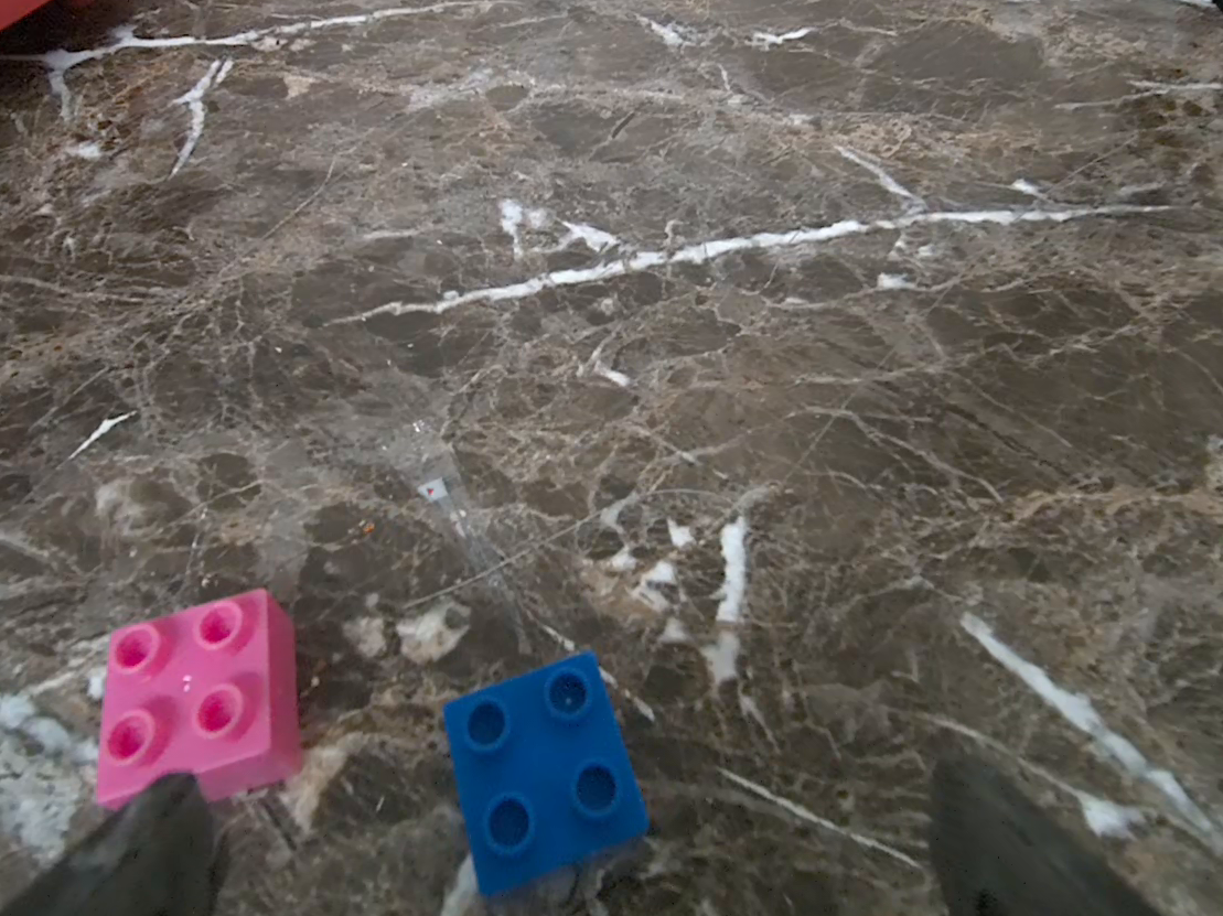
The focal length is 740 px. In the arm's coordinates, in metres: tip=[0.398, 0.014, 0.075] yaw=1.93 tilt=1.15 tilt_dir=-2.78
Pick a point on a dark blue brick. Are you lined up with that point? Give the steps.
Dark blue brick: pixel (543, 774)
Where the gripper would land, going straight down: (577, 867)
Gap right in the image ≈ -0.005 m
Gap up in the image ≈ 0.014 m
Image right, in the arm's axes = (cos(yaw), sin(yaw)) = (cos(1.93), sin(1.93)) = (-0.352, 0.936)
Image up, in the arm's axes = (-sin(yaw), cos(yaw)) = (-0.936, -0.352)
Move = gap right × image right + gap up × image up = -0.005 × (-0.352, 0.936) + 0.014 × (-0.936, -0.352) = (-0.011, -0.010) m
Target = tip + move = (0.398, 0.014) + (-0.011, -0.010) = (0.387, 0.004) m
Length of the move = √((-0.011)² + (-0.010)²) = 0.015 m
Lined up (within 0.02 m)? 0.015 < 0.02, so yes
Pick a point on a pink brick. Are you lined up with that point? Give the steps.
Pink brick: pixel (201, 698)
Where the gripper would land, going straight down: (577, 867)
Gap right in the image ≈ -0.072 m
Gap up in the image ≈ 0.025 m
Image right, in the arm's axes = (cos(yaw), sin(yaw)) = (cos(1.93), sin(1.93)) = (-0.352, 0.936)
Image up, in the arm's axes = (-sin(yaw), cos(yaw)) = (-0.936, -0.352)
Move = gap right × image right + gap up × image up = -0.072 × (-0.352, 0.936) + 0.025 × (-0.936, -0.352) = (0.002, -0.076) m
Target = tip + move = (0.398, 0.014) + (0.002, -0.076) = (0.400, -0.062) m
Length of the move = √(0.002² + (-0.076)²) = 0.076 m
Lined up (within 0.02 m)? 0.076 ≥ 0.02, so no
